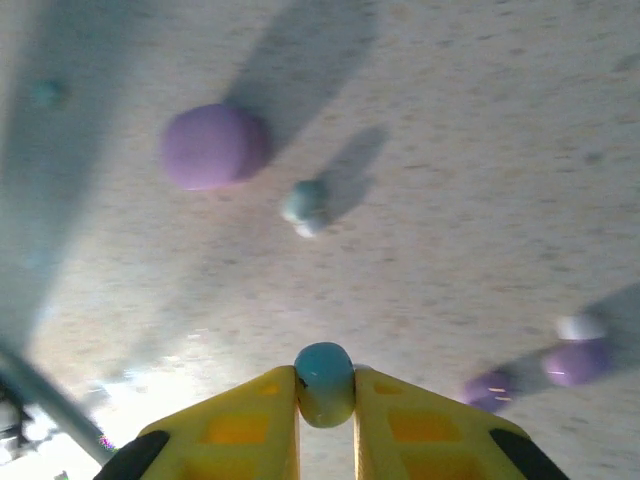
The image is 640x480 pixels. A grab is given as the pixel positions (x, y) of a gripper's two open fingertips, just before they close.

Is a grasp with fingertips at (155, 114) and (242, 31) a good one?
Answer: No

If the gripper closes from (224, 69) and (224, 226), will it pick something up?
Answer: Yes

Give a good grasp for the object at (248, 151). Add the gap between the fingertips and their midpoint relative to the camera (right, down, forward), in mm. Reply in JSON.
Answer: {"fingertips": [[220, 91], [227, 207]], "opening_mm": 62, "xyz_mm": [-53, -51, 213]}

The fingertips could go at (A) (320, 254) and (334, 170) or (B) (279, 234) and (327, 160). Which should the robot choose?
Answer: B

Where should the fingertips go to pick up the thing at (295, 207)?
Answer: [[276, 206], [340, 208]]

